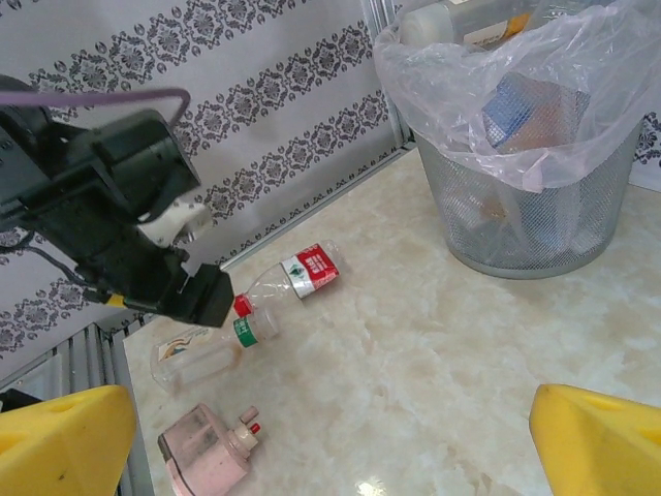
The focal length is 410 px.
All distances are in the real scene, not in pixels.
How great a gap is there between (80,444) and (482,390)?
40.1 centimetres

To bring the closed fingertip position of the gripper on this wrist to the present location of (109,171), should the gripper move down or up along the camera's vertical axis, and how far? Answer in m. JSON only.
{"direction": "up", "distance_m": 0.093}

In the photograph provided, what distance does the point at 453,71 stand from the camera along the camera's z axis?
0.315 metres

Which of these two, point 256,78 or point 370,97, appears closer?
point 256,78

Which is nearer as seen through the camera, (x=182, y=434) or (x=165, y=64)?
(x=182, y=434)

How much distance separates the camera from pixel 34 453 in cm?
6.4

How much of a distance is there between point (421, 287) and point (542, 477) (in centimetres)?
25.0

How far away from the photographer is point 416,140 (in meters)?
0.444

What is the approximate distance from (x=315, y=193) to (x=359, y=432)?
0.538m

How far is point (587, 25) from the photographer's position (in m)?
0.272

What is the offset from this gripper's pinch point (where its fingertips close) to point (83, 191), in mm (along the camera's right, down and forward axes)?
(-180, -79, 199)

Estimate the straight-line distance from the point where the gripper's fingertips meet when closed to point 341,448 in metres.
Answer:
0.358

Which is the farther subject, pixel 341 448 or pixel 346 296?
pixel 346 296

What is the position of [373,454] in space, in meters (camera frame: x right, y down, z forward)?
(0.042, 0.198, 0.396)

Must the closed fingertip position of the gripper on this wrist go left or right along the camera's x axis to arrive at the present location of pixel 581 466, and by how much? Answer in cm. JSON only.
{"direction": "right", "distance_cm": 4.8}

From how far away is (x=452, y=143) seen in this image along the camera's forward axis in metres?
0.372

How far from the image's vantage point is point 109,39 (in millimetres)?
566

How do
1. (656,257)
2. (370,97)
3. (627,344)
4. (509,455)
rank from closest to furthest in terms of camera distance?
(509,455) < (627,344) < (656,257) < (370,97)

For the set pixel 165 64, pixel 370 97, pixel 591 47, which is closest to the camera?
pixel 591 47

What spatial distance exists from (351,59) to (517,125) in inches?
20.32

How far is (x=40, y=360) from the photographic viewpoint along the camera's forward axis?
0.691 metres

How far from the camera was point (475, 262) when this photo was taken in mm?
514

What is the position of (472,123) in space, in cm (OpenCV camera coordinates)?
(12.0, -10.9, 34.3)

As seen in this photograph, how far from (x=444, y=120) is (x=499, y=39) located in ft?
0.609

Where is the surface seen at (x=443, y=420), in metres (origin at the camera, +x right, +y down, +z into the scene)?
(0.111, 0.165, 0.398)

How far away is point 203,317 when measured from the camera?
1.273 feet

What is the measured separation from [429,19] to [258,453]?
49.9 cm
